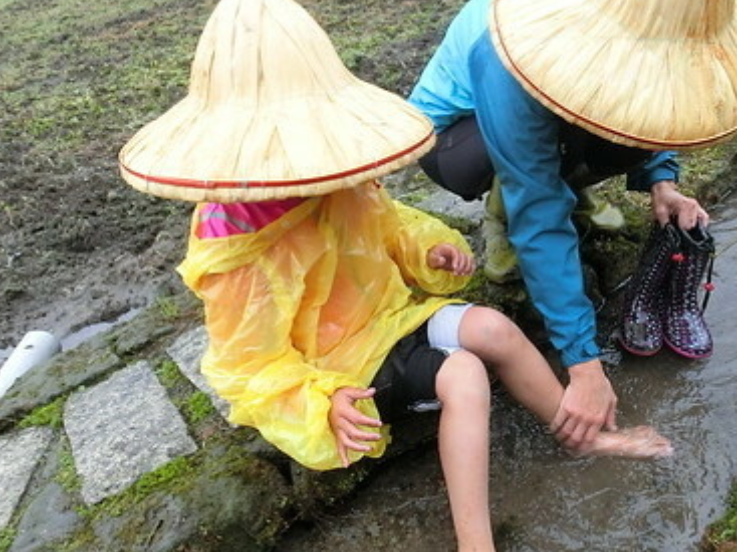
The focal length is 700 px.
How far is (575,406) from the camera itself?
2.15 metres

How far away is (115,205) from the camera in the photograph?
5.35m

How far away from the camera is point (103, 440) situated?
2.65 m

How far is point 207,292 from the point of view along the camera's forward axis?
2.01 meters

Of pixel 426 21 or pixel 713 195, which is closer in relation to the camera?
pixel 713 195

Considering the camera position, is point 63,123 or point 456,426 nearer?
point 456,426

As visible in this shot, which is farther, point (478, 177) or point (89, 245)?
point (89, 245)

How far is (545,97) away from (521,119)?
333 mm

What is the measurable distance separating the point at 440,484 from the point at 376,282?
0.79 m

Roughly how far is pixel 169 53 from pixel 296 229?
805 cm

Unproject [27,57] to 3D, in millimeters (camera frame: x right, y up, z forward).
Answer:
(-4665, 2977, 10707)

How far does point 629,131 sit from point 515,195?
1.79 feet

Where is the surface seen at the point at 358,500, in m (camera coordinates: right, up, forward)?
(-0.03, -0.82, 2.48)

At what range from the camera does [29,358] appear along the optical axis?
3637mm

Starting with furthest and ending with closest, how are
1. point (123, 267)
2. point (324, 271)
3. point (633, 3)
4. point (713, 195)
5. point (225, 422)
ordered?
point (123, 267)
point (713, 195)
point (225, 422)
point (324, 271)
point (633, 3)

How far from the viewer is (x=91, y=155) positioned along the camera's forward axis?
6313 millimetres

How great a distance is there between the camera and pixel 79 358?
3242mm

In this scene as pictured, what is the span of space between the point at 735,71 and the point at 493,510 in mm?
1522

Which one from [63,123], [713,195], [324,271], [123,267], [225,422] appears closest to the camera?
[324,271]

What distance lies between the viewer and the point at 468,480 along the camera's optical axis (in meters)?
2.00

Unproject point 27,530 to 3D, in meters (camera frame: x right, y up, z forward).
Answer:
(-1.11, -0.85, 2.38)

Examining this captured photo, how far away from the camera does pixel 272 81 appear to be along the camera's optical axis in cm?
180

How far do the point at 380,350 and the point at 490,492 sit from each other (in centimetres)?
66
